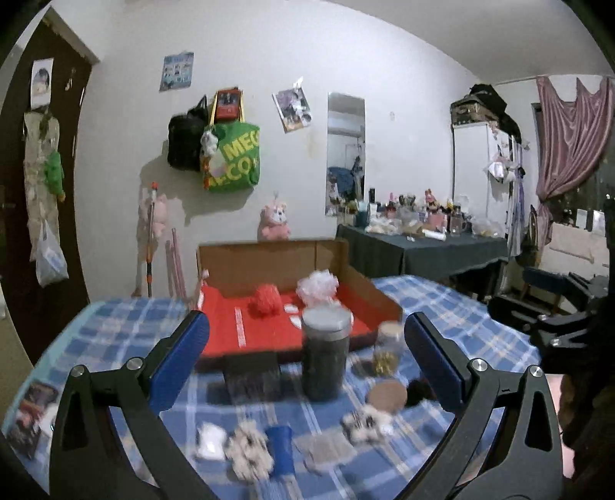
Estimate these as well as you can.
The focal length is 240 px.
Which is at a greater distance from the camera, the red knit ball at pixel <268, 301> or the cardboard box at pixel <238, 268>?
That would be the cardboard box.
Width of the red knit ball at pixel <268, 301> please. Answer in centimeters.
Maybe 5.8cm.
